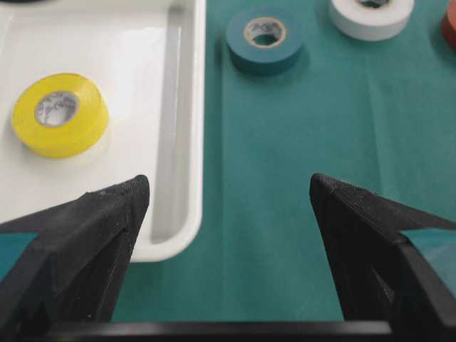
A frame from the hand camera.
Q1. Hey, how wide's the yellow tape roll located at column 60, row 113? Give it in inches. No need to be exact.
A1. 3 in.

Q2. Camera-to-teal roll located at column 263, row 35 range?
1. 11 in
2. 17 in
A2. 2.

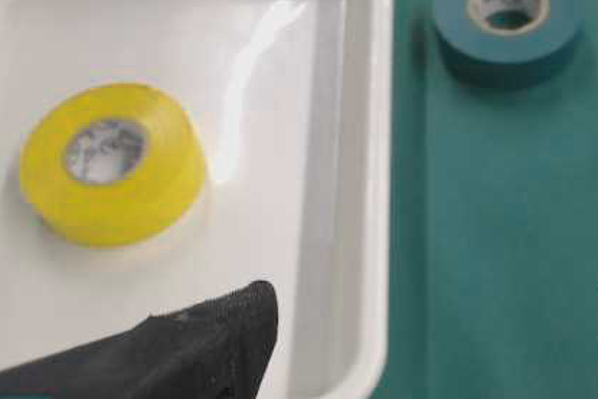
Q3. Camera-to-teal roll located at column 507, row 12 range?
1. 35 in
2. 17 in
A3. 2.

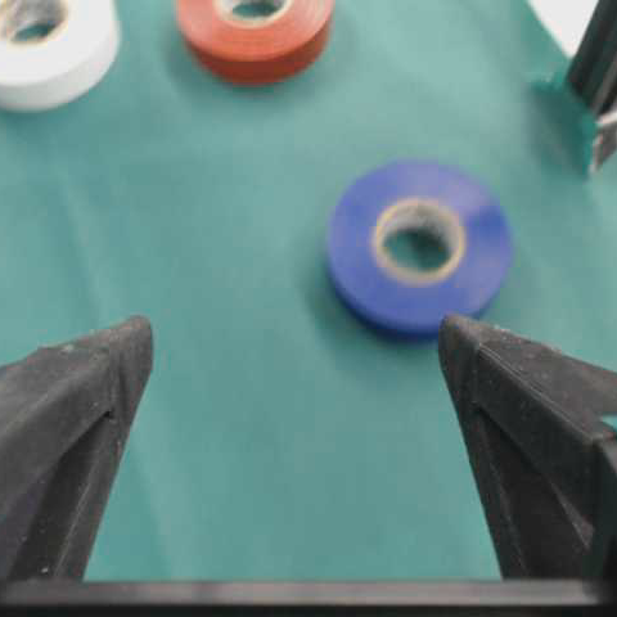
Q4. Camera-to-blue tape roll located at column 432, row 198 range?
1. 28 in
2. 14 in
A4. 2.

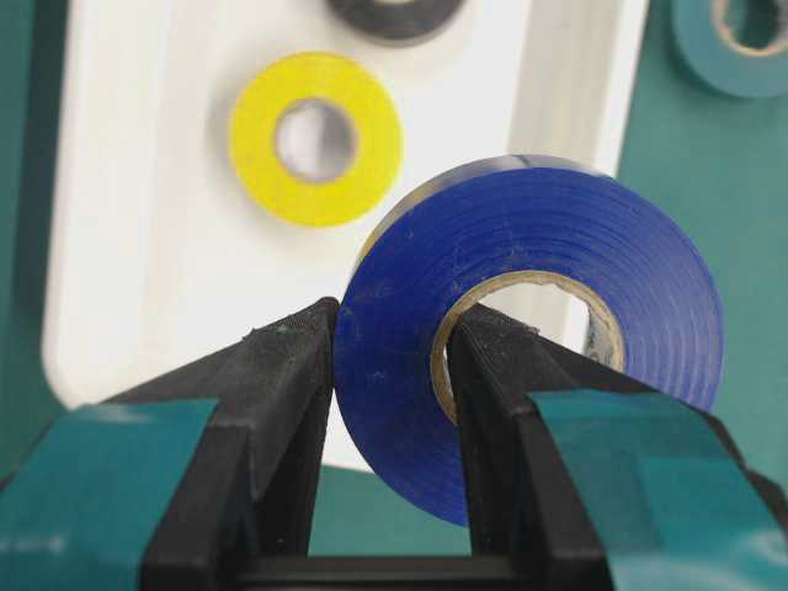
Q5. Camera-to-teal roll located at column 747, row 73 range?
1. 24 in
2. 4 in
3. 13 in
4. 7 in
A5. 3.

